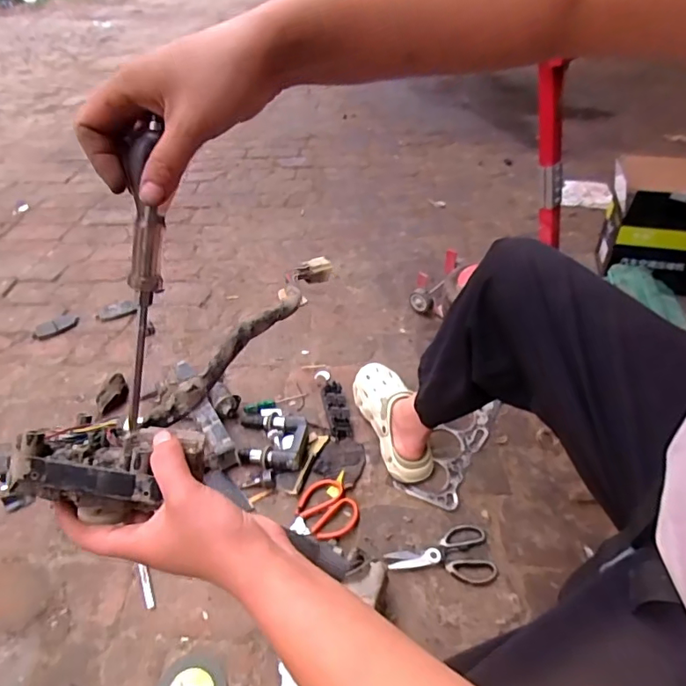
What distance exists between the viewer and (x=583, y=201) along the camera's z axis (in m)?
1.82

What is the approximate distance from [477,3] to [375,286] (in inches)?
46.22

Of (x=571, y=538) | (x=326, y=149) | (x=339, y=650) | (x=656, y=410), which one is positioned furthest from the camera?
(x=326, y=149)

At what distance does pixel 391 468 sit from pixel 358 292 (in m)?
0.61

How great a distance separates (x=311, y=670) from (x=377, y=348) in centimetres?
101.9

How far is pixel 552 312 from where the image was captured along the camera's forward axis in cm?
62.4

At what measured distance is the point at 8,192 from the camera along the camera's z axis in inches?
76.21

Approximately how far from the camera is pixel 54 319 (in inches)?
51.44

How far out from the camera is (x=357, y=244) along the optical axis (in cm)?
154.8

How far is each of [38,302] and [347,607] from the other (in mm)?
1384

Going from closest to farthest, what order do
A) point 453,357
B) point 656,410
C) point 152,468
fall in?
point 152,468 < point 656,410 < point 453,357

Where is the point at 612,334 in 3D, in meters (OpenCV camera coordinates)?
(0.315, -0.011, 0.594)

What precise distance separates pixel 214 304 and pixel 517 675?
47.04 inches

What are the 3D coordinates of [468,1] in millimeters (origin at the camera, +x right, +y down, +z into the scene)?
(80, -220, 311)

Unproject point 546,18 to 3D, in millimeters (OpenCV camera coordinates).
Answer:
(132, -210, 315)

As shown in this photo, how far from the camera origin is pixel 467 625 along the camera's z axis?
0.81 m

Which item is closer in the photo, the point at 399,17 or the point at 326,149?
the point at 399,17

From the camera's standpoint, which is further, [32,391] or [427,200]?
[427,200]

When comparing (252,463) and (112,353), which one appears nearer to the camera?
(252,463)

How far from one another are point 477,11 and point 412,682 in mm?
402

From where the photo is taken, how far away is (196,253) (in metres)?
1.63

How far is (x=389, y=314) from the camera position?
1.38 meters

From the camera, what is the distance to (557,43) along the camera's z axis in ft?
1.08
